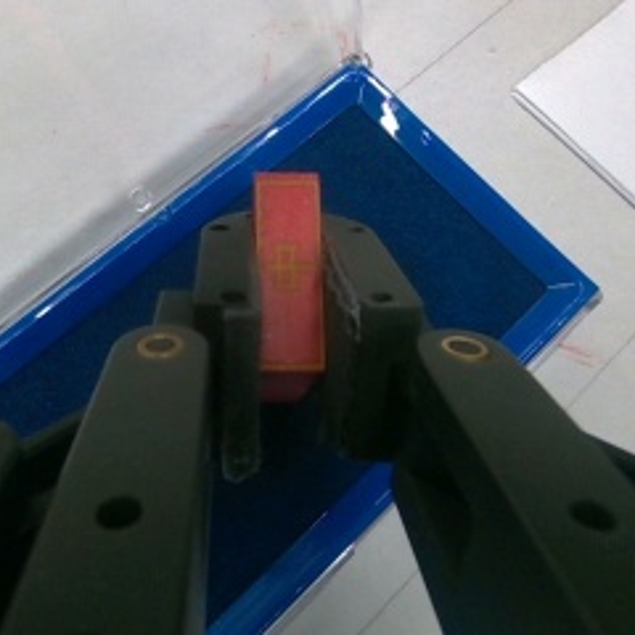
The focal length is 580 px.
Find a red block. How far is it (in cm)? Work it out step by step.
Position in the image: (289, 212)
Opposite edges: (285, 172), (294, 397)
Size in pixels = √((294 − 285)² + (397 − 172)²) = 225 px
True size ≈ 4.2 cm
Depth = focal length × true size ÷ size in pixels = 580 × 4.2 ÷ 225 = 10.8 cm
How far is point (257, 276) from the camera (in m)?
0.10
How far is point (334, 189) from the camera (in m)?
0.14
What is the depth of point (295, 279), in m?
0.10
